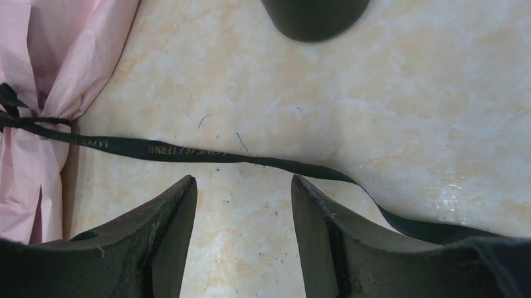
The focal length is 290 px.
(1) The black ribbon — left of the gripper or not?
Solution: No.
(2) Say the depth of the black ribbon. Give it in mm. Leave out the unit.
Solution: 213
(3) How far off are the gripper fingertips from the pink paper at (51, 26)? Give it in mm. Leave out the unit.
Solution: 338
